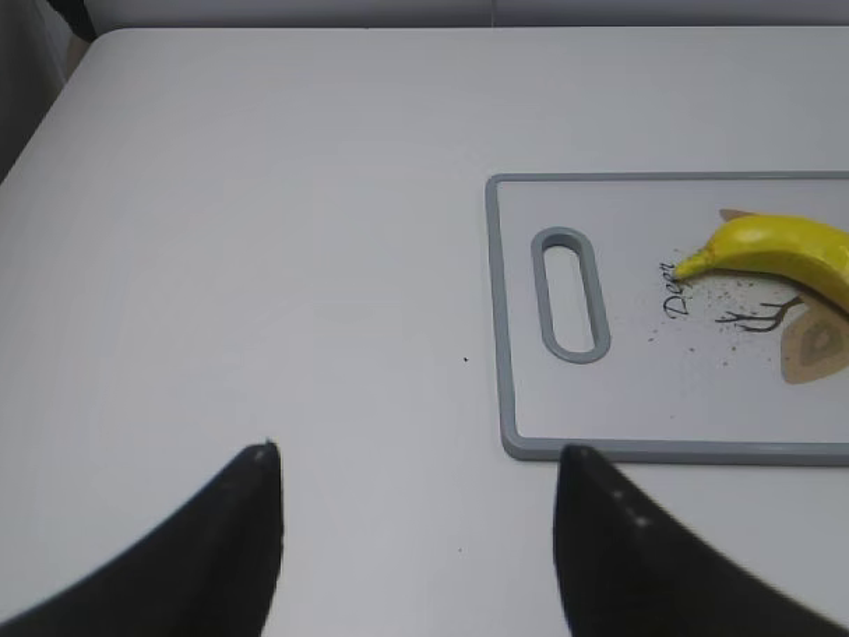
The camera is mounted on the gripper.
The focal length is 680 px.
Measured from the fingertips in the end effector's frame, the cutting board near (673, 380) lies 14.7 cm to the right, 9.8 cm down and 25.1 cm forward.
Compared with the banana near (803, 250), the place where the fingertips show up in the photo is lower.
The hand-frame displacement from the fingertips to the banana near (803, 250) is 23.2 cm to the right, 3.6 cm down and 29.9 cm forward.
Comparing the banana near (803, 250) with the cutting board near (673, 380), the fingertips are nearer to the cutting board.
